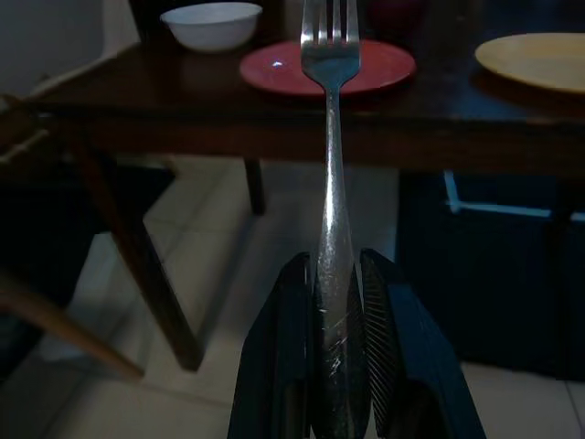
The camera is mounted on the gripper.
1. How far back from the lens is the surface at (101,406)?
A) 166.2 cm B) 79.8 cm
B
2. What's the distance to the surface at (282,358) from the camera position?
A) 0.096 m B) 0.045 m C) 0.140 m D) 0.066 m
D
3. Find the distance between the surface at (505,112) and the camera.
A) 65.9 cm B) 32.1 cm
B
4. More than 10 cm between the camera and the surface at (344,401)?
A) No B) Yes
A
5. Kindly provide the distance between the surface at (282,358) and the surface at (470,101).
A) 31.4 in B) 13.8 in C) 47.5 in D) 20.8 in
B
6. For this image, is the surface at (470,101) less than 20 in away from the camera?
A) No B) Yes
B
